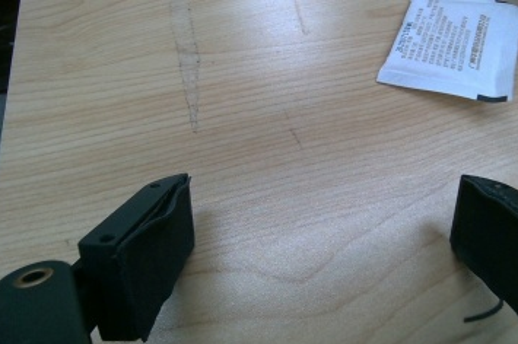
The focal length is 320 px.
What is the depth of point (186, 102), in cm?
12.9
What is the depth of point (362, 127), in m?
0.123
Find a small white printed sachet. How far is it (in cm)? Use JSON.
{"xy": [454, 48], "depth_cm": 13.4}
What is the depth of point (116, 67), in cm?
13.8
